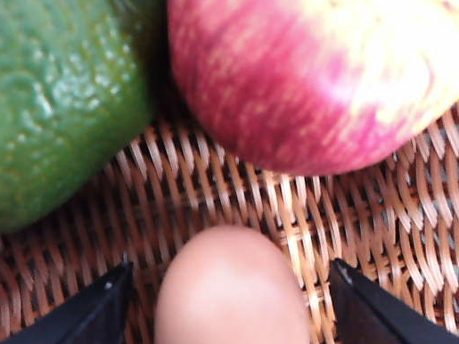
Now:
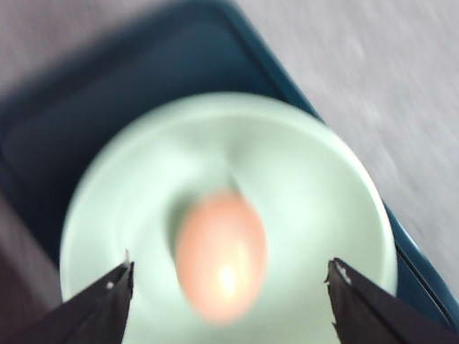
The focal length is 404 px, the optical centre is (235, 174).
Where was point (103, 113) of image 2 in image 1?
out of view
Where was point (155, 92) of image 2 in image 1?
out of view
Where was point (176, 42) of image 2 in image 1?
out of view
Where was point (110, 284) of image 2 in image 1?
on the gripper
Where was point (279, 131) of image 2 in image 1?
out of view
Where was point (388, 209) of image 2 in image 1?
out of view
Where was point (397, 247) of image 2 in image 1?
out of view
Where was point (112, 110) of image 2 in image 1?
out of view
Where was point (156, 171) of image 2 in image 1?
out of view
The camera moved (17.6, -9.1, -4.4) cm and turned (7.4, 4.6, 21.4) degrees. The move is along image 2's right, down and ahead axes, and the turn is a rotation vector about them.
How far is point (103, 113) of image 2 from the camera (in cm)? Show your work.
Same point in image 1: out of view, so can't triangulate
Depth by eye ≈ 22.4 cm
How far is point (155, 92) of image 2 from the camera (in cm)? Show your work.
Same point in image 1: out of view, so can't triangulate
Depth by eye ≈ 23.0 cm
